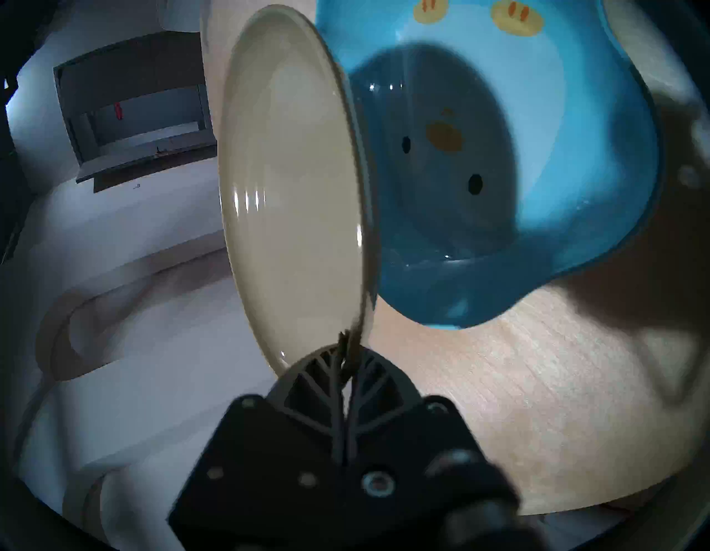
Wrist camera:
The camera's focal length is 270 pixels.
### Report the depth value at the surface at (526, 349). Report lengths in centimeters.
approx. 18.9 centimeters

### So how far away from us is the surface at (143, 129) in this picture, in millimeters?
approx. 4403 millimeters

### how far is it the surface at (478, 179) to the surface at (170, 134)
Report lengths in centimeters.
approx. 629.1 centimeters

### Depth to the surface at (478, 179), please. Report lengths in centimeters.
approx. 15.1 centimeters

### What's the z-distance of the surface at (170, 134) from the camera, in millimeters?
approx. 4665 millimeters

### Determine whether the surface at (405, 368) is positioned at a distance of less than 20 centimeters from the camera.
no

